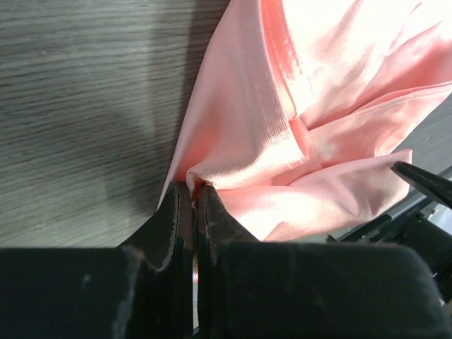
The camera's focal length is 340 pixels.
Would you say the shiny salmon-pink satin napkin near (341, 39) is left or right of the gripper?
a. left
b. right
b. right
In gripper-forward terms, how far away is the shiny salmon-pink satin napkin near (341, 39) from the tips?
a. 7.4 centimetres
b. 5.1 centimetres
a. 7.4 centimetres
